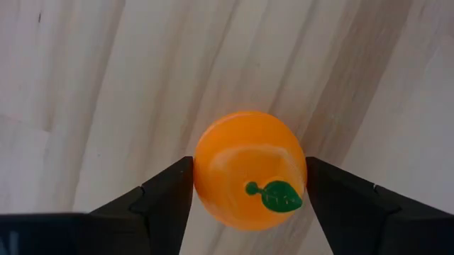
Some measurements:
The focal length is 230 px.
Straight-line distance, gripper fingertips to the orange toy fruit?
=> 2.7 centimeters, roughly.
